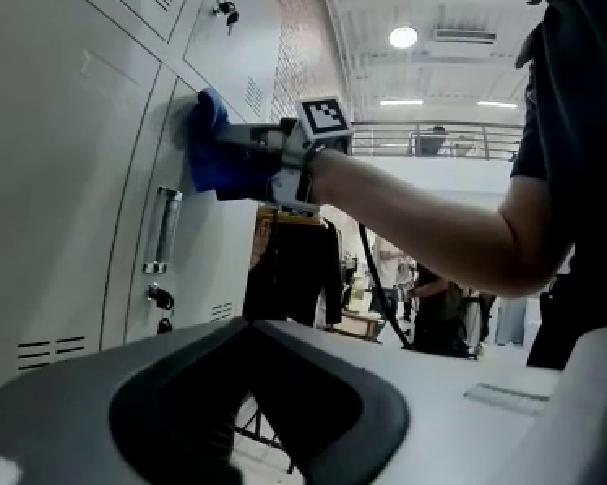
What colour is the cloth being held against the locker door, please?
Dark blue
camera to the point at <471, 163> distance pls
Approximately 4535 millimetres.
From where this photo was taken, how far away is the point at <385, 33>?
Approximately 3680 millimetres.
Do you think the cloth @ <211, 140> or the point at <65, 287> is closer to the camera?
The point at <65, 287>.
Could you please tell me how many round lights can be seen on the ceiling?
There is one round light on the ceiling.
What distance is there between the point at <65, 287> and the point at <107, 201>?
Approximately 92 millimetres.
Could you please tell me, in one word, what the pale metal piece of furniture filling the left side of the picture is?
Locker
